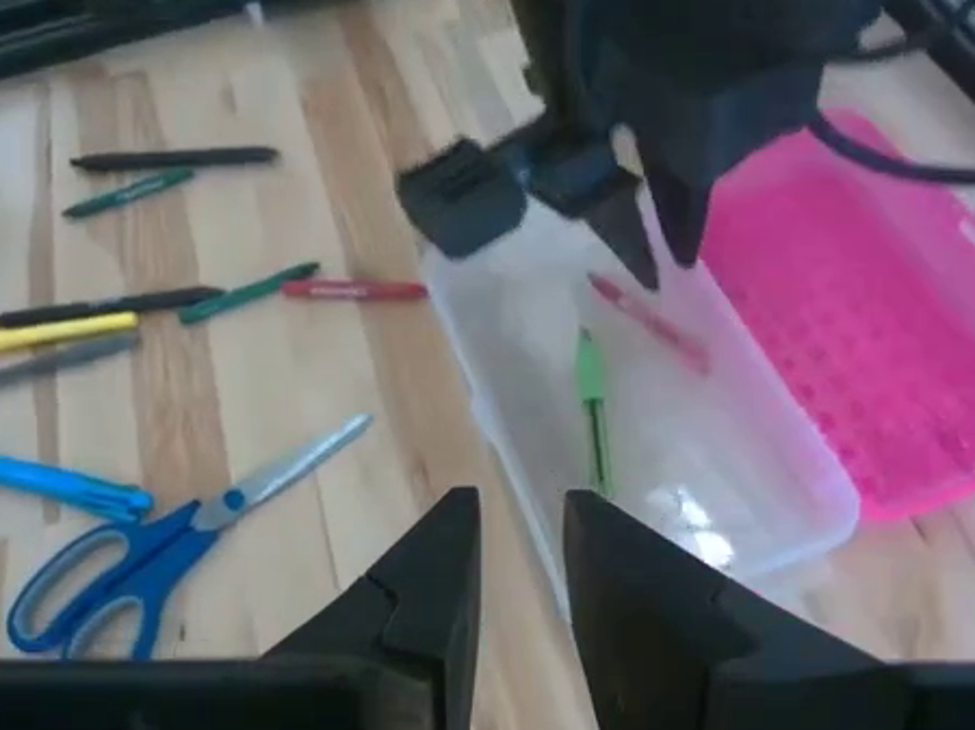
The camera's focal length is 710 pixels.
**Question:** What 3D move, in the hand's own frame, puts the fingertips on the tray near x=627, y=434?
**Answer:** right: 7.4 cm, down: 8.5 cm, forward: 22.6 cm

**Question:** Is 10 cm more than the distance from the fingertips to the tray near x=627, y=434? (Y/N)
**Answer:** N

